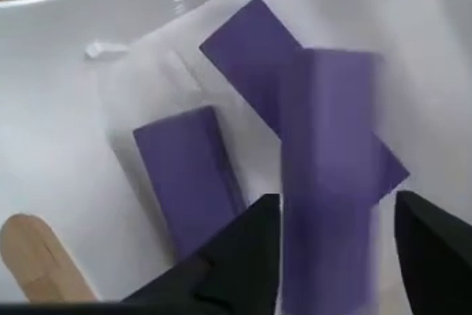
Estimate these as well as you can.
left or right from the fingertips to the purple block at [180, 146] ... left
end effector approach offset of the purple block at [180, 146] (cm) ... 3.5
